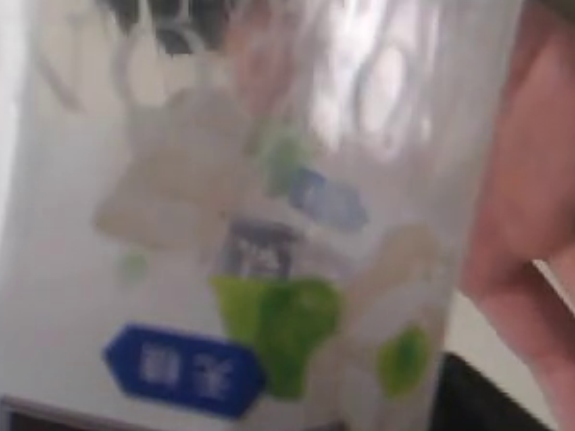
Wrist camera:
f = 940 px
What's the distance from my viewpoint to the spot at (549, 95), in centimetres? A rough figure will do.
24
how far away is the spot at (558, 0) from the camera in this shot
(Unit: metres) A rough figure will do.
0.27
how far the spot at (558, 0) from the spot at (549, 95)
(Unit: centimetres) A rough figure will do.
4
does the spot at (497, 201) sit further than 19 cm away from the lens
Yes.
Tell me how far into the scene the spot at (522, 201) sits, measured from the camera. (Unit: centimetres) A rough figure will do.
25
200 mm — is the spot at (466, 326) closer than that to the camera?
No.
